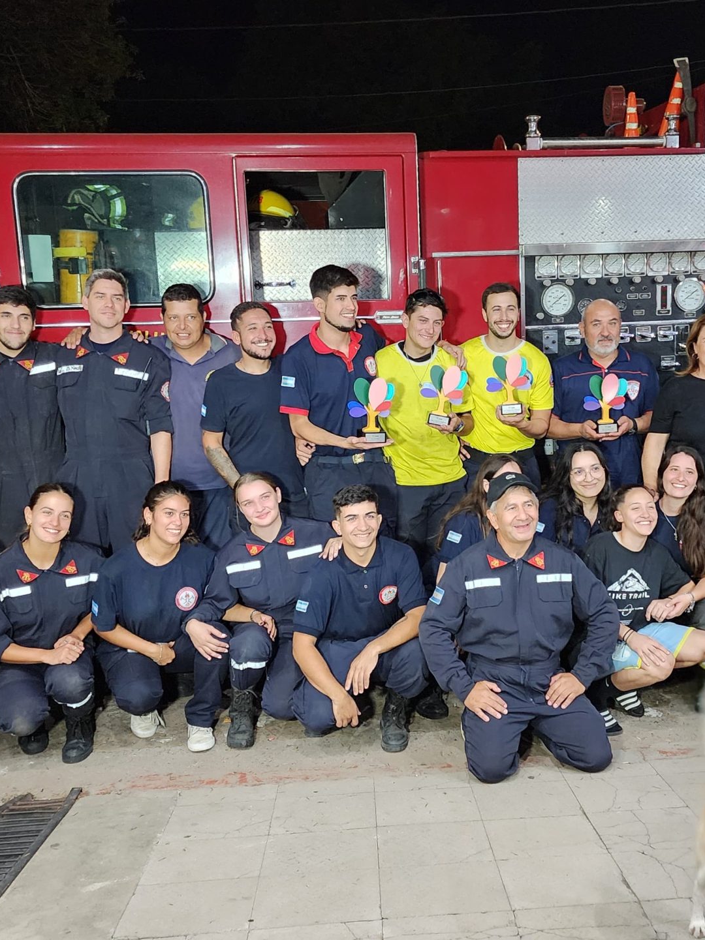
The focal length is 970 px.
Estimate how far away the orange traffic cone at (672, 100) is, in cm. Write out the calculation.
Edges: (678, 71), (659, 134)
Actual span ≈ 36.2 cm
Span in pixels = sqrt((678 - 659)^2 + (134 - 71)^2) = 66 px
Distance = focal length * actual span / span in pixels = 970 * 36.2 / 66 = 532.0 cm
